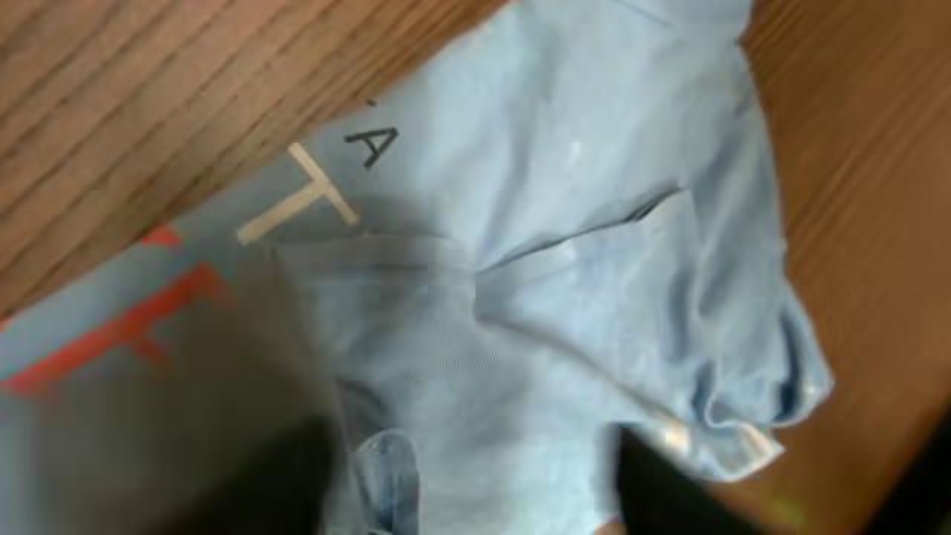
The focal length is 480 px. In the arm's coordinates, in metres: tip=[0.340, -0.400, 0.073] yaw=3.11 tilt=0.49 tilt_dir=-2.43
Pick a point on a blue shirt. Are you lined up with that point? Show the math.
Blue shirt: at (596, 177)
Spot straight below the gripper: (409, 360)
Gap right in the picture ≈ 0.070 m
Gap up in the picture ≈ 0.056 m
Picture right, in the arm's axes = (cos(yaw), sin(yaw)) = (cos(3.11), sin(3.11)) = (-1.000, 0.032)
Picture up, in the arm's axes = (-sin(yaw), cos(yaw)) = (-0.032, -1.000)
Move = gap right × picture right + gap up × picture up = 0.070 × (-1.000, 0.032) + 0.056 × (-0.032, -1.000) = (-0.072, -0.054) m
Goal = tip + move = (0.340, -0.400) + (-0.072, -0.054) = (0.268, -0.454) m
Length of the move = √((-0.072)² + (-0.054)²) = 0.090 m
Lined up (within 0.02 m)? 0.090 ≥ 0.02, so no
